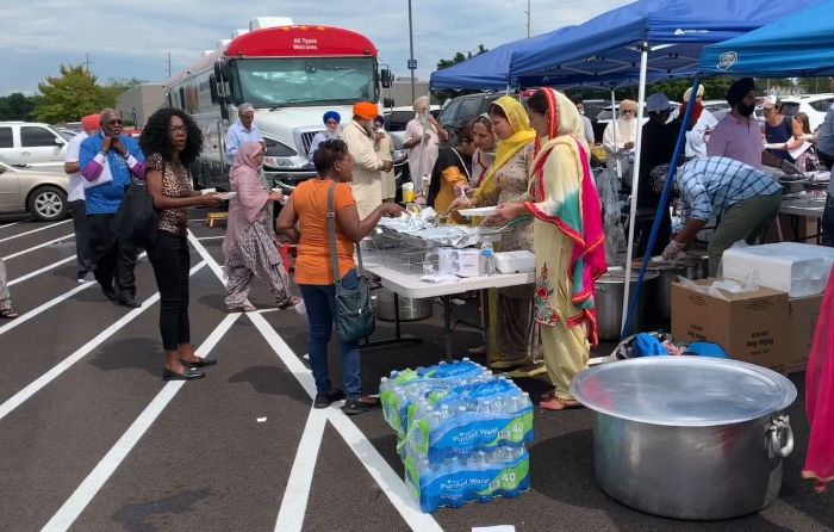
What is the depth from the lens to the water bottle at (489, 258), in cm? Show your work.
Edges: (486, 241), (489, 275)
Actual size across the line of sight ≈ 20.6 cm
Apparent size = √((489 - 486)² + (275 - 241)²) = 34 px
Focal length ≈ 770 px
Distance from the camera = focal length · actual size / apparent size = 770 · 20.6 / 34 = 466.5 cm
